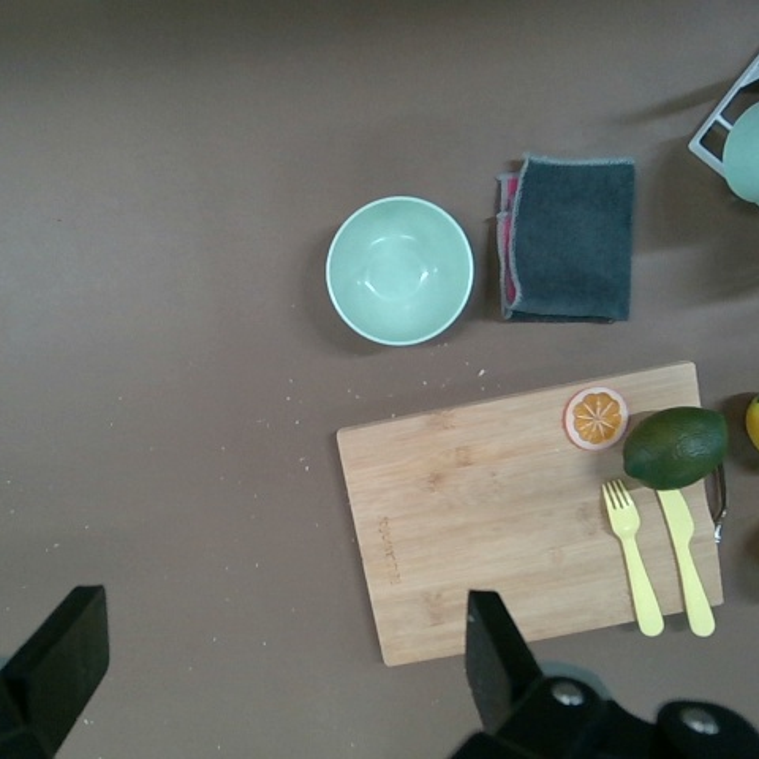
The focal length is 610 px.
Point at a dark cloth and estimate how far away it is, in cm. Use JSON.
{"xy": [570, 237], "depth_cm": 52.6}
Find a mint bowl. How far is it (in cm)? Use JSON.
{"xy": [399, 269], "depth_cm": 53.5}
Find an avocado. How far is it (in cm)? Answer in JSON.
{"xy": [674, 446], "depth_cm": 49.6}
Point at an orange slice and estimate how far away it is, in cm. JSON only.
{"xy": [596, 418], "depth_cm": 54.6}
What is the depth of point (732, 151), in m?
0.471
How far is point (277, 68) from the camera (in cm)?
53.0
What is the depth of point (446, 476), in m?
0.560
